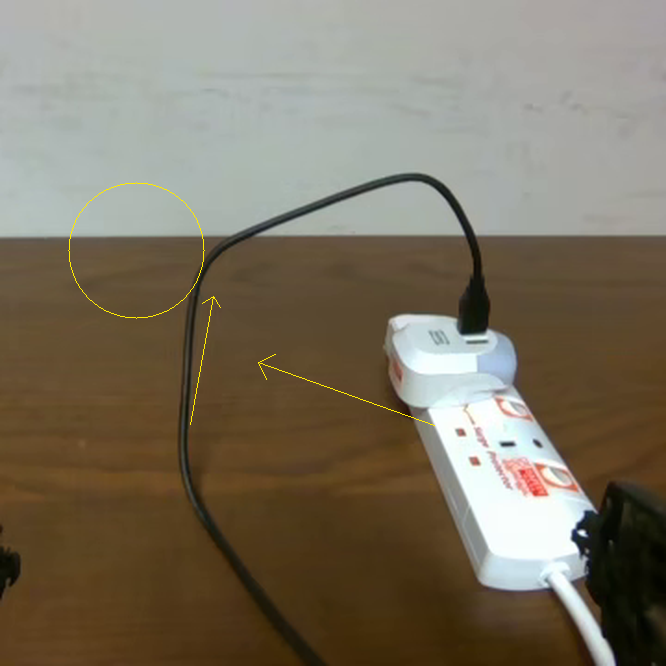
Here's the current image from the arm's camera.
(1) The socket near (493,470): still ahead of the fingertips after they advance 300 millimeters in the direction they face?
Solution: No
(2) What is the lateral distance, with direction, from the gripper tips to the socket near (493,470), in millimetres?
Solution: Right 109 millimeters
